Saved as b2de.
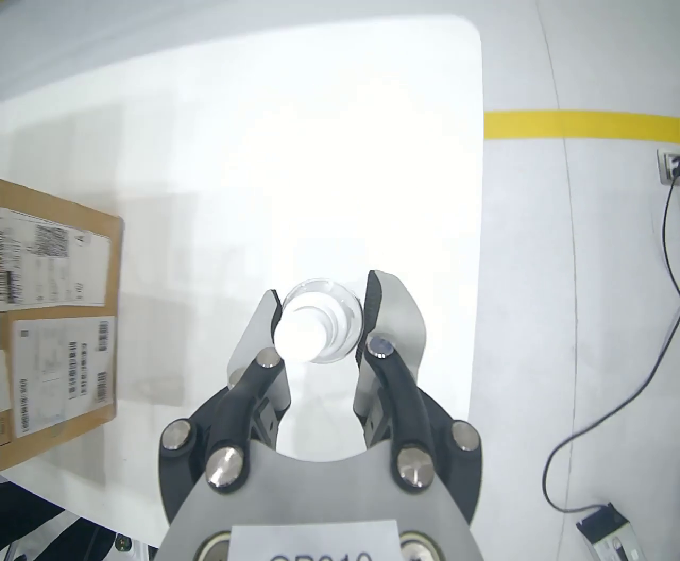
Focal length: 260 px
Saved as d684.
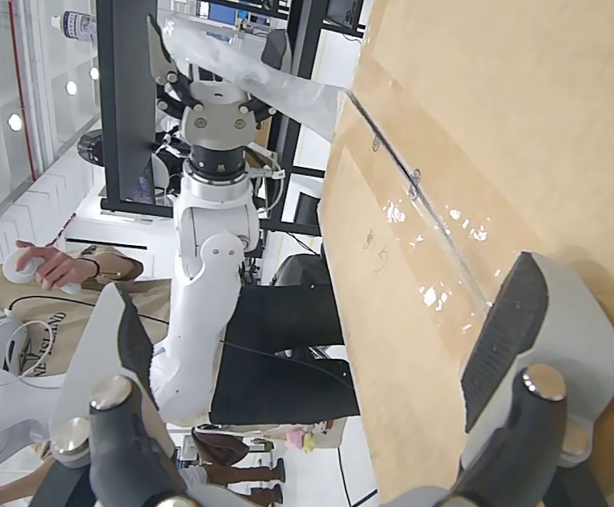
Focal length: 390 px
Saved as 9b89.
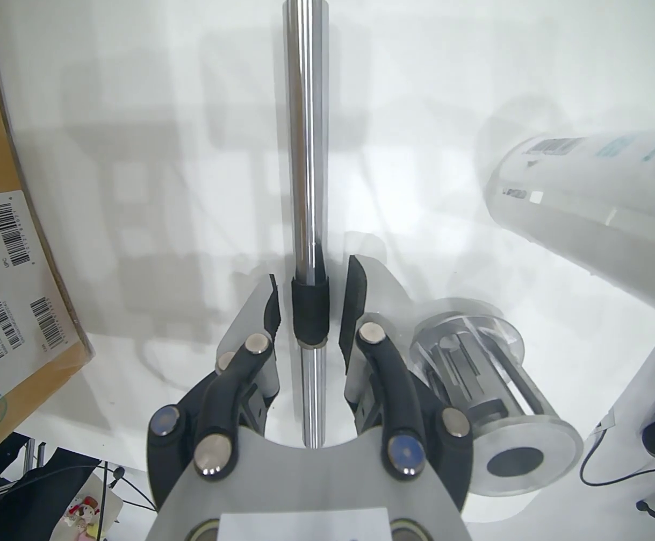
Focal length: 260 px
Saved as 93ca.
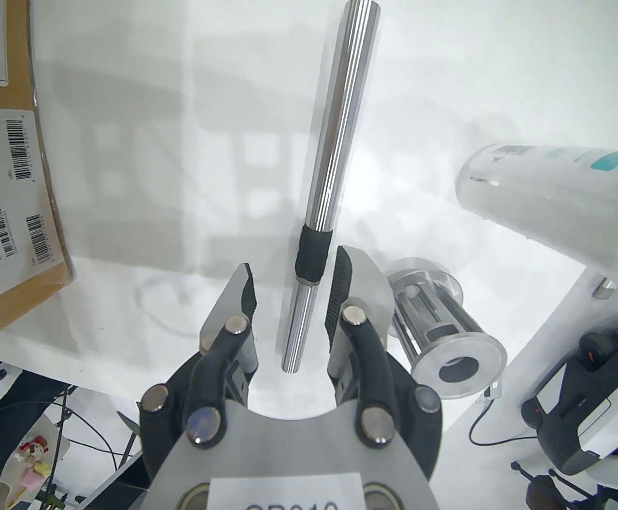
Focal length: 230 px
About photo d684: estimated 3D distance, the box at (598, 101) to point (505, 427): 8.4 cm
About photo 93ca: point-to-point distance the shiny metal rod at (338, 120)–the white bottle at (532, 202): 9.2 cm
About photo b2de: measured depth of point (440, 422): 7.2 cm
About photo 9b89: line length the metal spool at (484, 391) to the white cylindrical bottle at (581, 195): 7.5 cm
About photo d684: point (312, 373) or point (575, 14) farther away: point (312, 373)
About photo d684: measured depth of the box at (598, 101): 9.1 cm
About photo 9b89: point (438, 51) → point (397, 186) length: 5.2 cm
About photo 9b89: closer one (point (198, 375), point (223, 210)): point (223, 210)
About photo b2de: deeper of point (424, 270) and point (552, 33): point (552, 33)
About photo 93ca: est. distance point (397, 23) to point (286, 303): 17.8 cm
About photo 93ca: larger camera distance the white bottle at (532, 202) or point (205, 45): point (205, 45)
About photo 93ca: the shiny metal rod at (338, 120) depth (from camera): 11.7 cm
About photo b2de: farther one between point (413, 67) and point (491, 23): point (491, 23)
